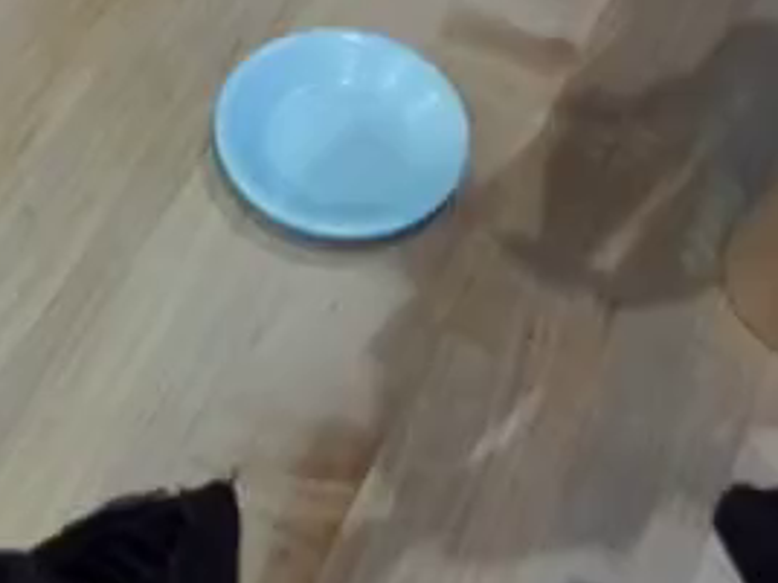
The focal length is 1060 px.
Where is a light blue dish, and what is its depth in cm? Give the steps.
Location: (344, 120)
Opposite edges: (216, 134), (468, 134)
Apparent span = 468 − 216 = 252 px
Actual span ≈ 7.9 cm
Depth = focal length × actual span ÷ apparent span = 1060 × 7.9 ÷ 252 = 33.2 cm
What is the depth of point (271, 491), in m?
0.293
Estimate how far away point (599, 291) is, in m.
0.324
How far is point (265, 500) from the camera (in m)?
0.292
